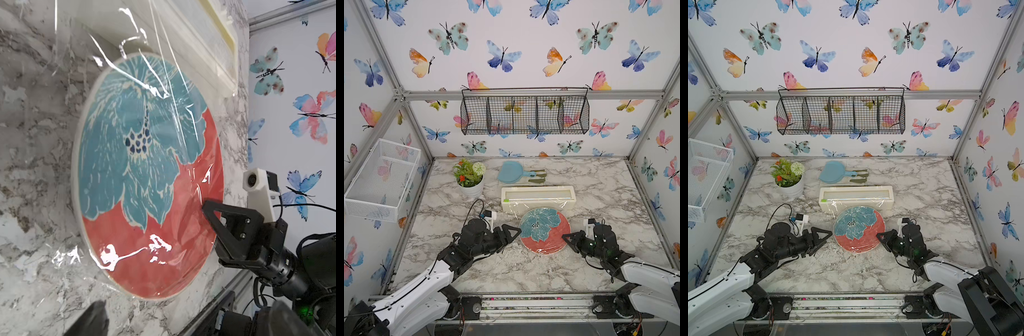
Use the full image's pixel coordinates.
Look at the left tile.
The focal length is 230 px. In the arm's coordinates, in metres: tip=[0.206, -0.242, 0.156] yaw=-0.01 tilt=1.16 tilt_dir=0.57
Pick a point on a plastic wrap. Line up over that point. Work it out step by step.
Plastic wrap: at (114, 255)
Spot straight below the gripper: (3, 262)
Gap right in the image: about 0.047 m
Gap up in the image: about 0.001 m
Image right, in the arm's axes = (cos(yaw), sin(yaw)) = (cos(-0.01), sin(-0.01)) = (1.000, -0.010)
Image up, in the arm's axes = (-sin(yaw), cos(yaw)) = (0.010, 1.000)
Move = gap right * image right + gap up * image up = 0.047 * (1.000, -0.010) + 0.001 * (0.010, 1.000) = (0.047, 0.001) m
Target = tip + move = (0.206, -0.242) + (0.047, 0.001) = (0.253, -0.241) m
Distance to move = sqrt(0.047^2 + 0.001^2) = 0.047 m
Already lined up (within 0.02 m)? 0.047 >= 0.02, so no
